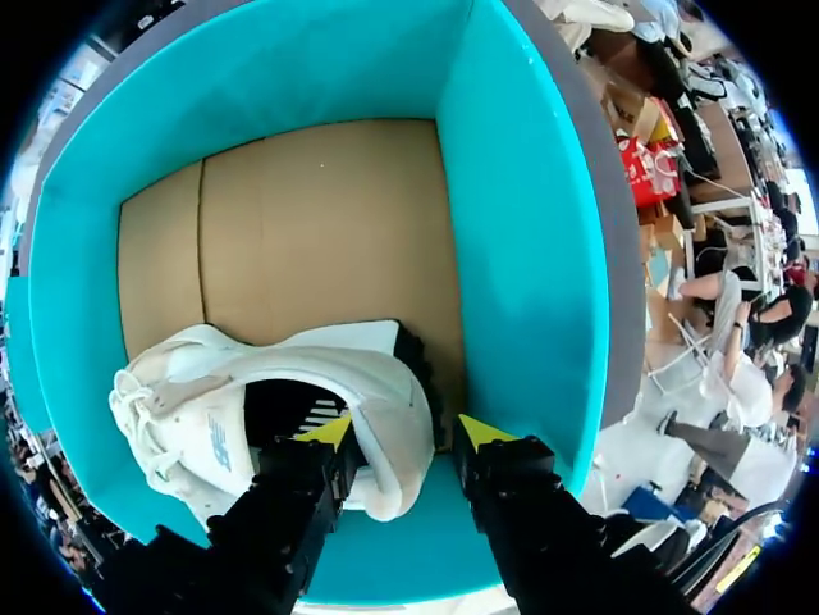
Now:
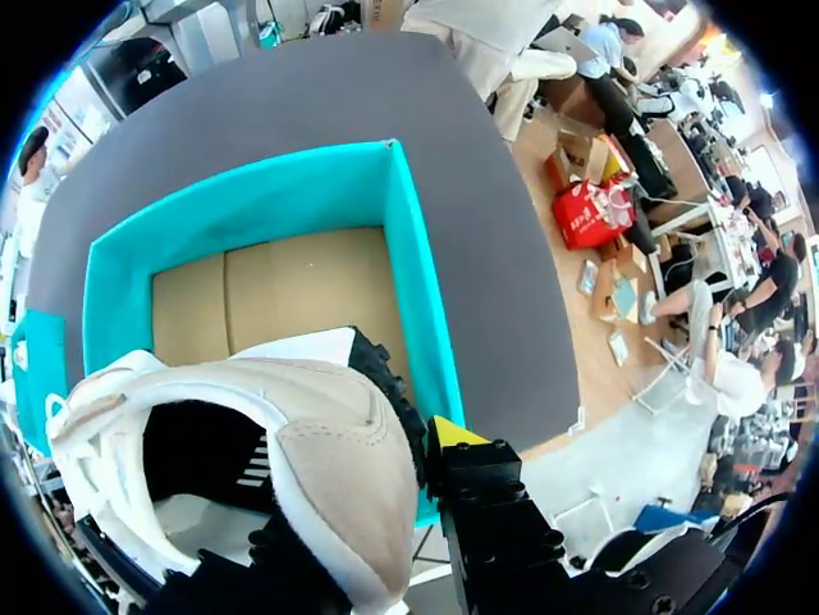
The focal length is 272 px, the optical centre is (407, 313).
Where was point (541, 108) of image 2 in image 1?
[588, 57]
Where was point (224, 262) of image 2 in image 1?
[201, 172]
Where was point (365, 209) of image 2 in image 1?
[413, 89]
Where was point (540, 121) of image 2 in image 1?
[586, 69]
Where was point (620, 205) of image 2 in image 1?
[665, 172]
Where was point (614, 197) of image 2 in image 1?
[661, 163]
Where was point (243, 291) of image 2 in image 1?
[222, 210]
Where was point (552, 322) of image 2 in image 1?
[631, 286]
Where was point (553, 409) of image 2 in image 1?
[615, 394]
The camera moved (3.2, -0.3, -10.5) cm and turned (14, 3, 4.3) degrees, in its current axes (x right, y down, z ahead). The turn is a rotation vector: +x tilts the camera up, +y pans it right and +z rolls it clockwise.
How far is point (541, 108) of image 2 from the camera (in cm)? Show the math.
Same point in image 1: (588, 57)
Lens distortion: too large to triangulate
Depth: about 148.5 cm
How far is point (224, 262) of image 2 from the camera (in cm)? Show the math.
Same point in image 1: (201, 172)
Lens distortion: too large to triangulate
Depth: about 28.5 cm
